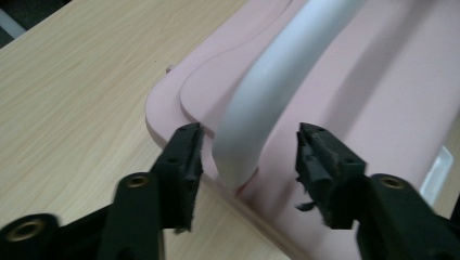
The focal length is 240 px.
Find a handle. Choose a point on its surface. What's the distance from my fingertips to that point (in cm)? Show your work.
Where the fingertips would meet: pixel (249, 145), depth ≈ 11.4 cm
Handle: pixel (282, 69), depth ≈ 6.6 cm
Ahead = object depth - fingertip depth = 6.6 - 11.4 = -4.8 cm
Right of the fingertips ≈ 0.5 cm
Down from the fingertips ≈ -2.4 cm
Total distance = √(ahead² + right² + down²) = √((-4.8)² + 0.5² + (-2.4)²) = 5.4 cm
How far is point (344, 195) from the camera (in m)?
0.073
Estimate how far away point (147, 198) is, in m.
0.061
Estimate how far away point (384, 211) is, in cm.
5.7
